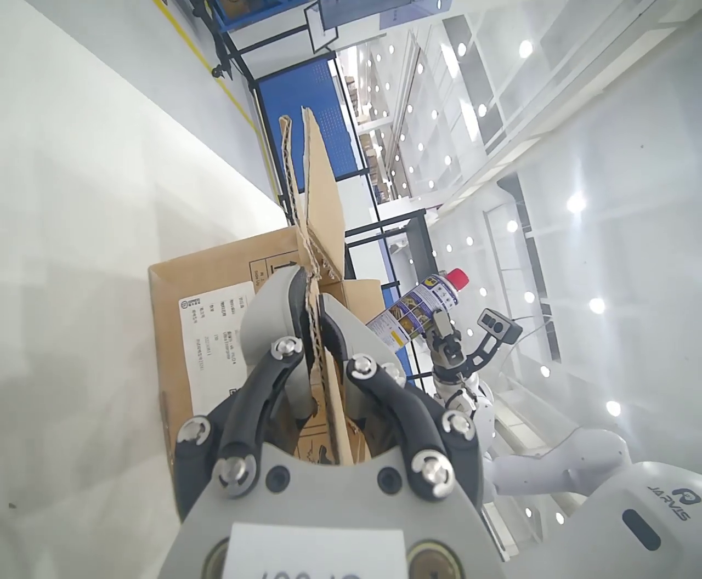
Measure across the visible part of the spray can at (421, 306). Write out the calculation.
Real span ≈ 5.7 cm
Edge pixels: (409, 291), (432, 320)
Apparent span = sqrt((432 - 409)^2 + (320 - 291)^2) = 37 px
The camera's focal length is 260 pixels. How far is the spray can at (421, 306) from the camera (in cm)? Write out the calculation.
Distance from the camera = focal length * real span / apparent span = 260 * 5.7 / 37 = 40.1 cm
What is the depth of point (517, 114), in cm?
385.5
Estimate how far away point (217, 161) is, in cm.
45.0
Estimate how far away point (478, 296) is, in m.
6.091
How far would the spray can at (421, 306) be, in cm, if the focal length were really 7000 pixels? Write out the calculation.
Distance from the camera = focal length * real span / apparent span = 7000 * 5.7 / 37 = 1078.4 cm
